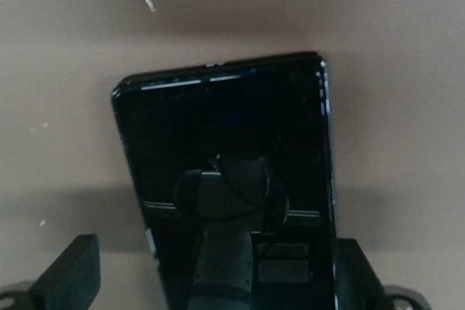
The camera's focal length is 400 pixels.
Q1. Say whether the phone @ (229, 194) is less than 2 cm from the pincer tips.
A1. Nope

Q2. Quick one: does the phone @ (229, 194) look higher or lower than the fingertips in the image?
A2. Higher

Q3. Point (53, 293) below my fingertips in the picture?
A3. Yep

